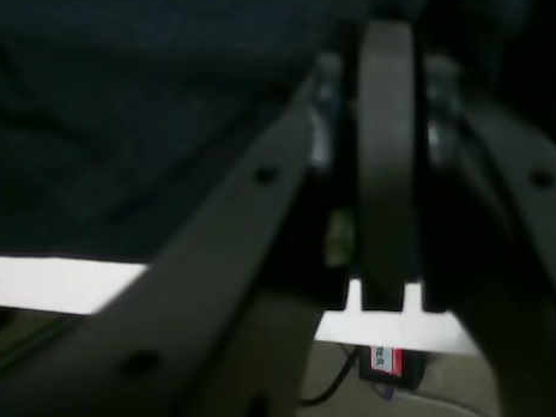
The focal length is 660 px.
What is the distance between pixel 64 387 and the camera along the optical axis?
6.1 centimetres

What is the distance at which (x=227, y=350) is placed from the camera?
0.064 meters

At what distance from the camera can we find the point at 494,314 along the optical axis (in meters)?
0.084

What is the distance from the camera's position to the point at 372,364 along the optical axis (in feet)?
3.282

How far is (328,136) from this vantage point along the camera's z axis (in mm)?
94

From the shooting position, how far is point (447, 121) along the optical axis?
9.4 cm

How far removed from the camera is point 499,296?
8.1 cm

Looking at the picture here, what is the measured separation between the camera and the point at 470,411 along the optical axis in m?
1.065
